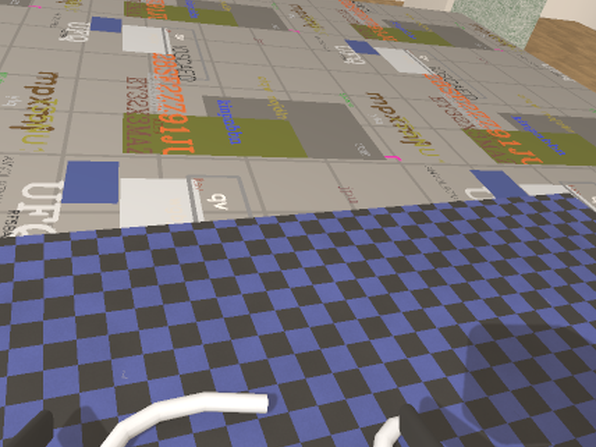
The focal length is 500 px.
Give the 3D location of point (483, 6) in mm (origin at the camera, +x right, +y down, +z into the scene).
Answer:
(642, -756, 1791)

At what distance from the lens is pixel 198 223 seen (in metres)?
0.26

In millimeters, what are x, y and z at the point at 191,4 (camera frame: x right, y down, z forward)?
(-127, -260, 583)

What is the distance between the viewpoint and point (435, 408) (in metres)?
0.20

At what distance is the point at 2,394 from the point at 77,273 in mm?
62

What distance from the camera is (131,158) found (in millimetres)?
303

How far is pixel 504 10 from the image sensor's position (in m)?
1.70

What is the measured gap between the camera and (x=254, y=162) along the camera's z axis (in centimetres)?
32.8

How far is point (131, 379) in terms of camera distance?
18.5 centimetres

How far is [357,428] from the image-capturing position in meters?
0.19

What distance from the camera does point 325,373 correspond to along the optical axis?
8.11 inches

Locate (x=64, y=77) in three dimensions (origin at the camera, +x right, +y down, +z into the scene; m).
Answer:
(-0.180, -0.113, 0.372)

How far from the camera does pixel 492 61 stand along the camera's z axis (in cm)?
61.7
